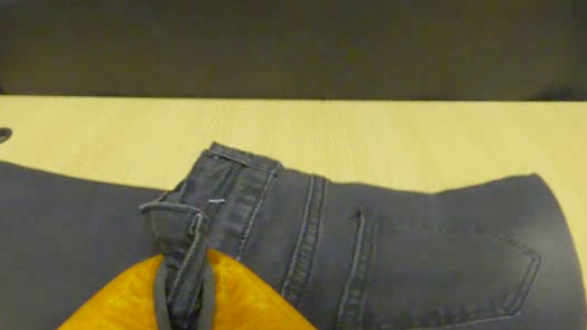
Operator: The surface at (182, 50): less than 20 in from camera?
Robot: yes
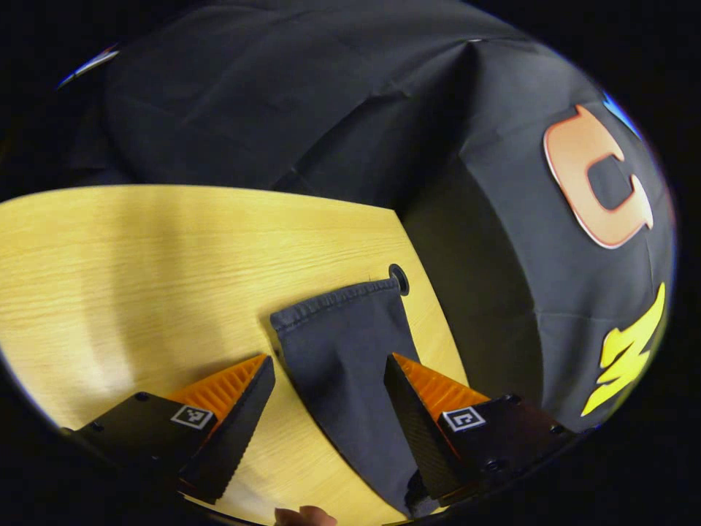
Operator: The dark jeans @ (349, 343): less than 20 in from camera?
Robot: yes
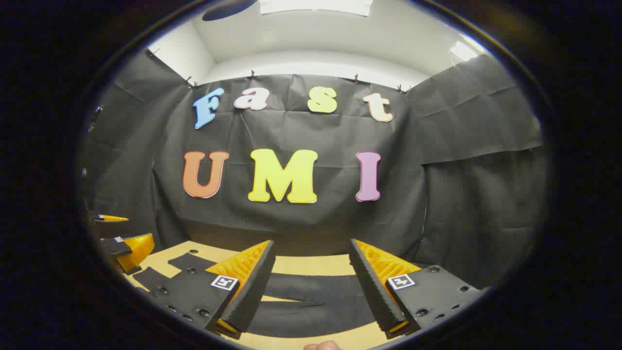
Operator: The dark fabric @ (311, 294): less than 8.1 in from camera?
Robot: no
